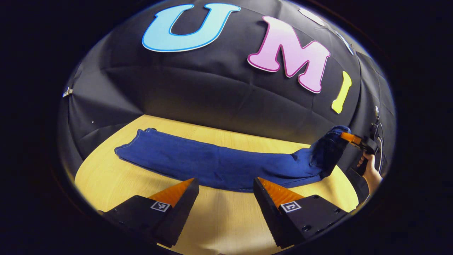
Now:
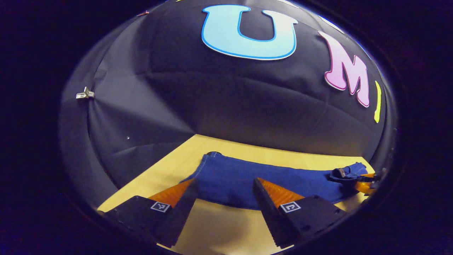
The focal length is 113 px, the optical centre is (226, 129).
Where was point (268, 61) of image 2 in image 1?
[188, 51]
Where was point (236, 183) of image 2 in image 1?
[154, 151]
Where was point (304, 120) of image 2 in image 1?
[228, 101]
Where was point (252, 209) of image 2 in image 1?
[159, 172]
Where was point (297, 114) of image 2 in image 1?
[218, 95]
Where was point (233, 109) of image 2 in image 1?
[164, 92]
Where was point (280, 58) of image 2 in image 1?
[200, 46]
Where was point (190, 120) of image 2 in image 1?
[139, 103]
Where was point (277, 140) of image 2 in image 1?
[206, 119]
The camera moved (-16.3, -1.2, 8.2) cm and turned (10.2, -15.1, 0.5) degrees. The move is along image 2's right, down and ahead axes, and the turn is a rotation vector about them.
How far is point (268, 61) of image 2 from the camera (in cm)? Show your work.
Match in image 1: (188, 51)
Lens distortion: too large to triangulate
Estimated depth ≈ 25.2 cm
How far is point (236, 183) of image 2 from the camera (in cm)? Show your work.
Match in image 1: (154, 151)
Lens distortion: too large to triangulate
Estimated depth ≈ 24.4 cm
